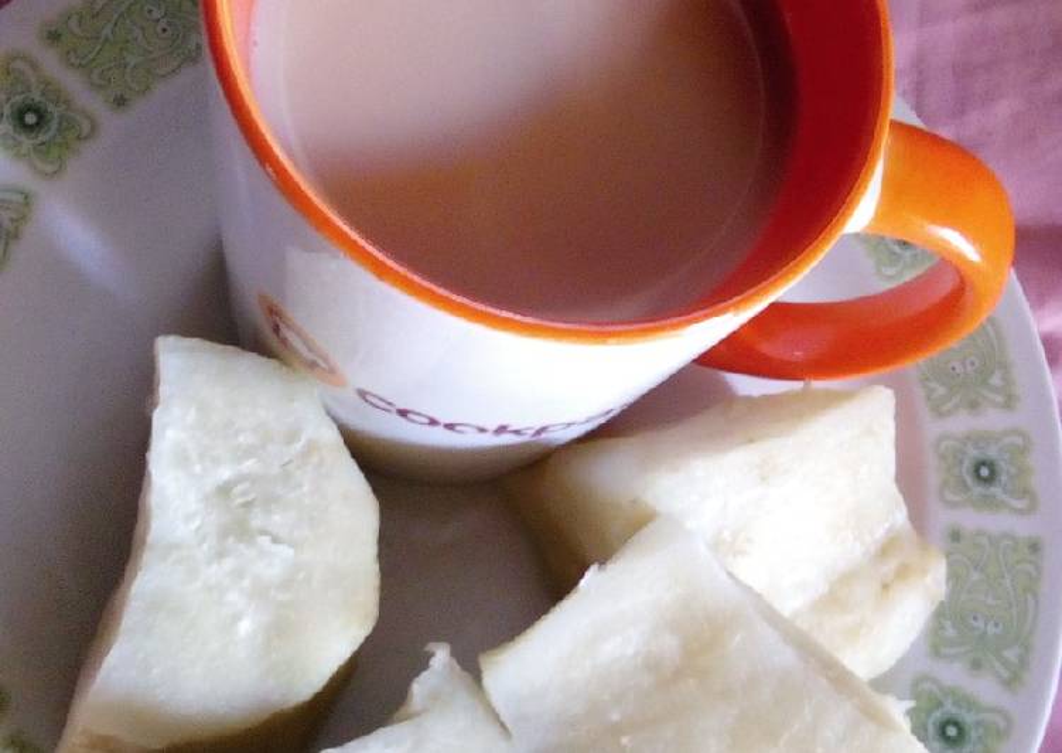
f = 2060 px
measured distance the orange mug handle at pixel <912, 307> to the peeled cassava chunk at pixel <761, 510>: 3.5cm
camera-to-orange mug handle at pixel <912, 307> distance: 28.3cm
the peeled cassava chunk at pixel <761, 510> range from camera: 28.5cm
